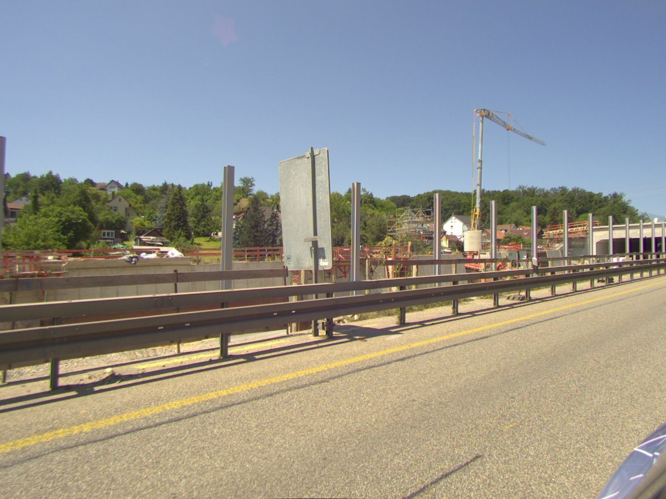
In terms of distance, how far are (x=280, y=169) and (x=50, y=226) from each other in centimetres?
6301

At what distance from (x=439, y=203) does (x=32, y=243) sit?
55247 mm

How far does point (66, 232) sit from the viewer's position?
210 feet

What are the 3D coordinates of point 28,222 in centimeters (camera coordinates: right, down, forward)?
(-4170, -353, 5473)

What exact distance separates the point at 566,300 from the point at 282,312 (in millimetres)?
27182

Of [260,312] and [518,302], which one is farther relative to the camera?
[260,312]

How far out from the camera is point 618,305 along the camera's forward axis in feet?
36.3

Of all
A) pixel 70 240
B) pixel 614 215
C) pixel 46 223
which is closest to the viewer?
pixel 614 215

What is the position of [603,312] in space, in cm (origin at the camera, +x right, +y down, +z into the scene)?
(628, 140, 991)

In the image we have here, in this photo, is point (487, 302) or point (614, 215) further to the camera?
point (614, 215)

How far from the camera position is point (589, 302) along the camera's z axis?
11673 millimetres

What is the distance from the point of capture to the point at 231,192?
11.1 m

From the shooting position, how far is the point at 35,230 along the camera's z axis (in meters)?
54.5

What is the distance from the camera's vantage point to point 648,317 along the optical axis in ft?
30.2

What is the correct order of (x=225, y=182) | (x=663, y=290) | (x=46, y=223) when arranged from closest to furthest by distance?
(x=225, y=182) < (x=663, y=290) < (x=46, y=223)

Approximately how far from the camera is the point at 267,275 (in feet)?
23.0

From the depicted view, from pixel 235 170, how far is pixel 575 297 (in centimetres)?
1067

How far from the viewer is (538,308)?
10413mm

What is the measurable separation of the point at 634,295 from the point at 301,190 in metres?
11.9

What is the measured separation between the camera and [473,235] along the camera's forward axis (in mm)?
80815

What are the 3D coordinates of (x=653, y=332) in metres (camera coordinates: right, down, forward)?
(5.57, 1.40, 7.46)

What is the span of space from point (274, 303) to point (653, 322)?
297 inches
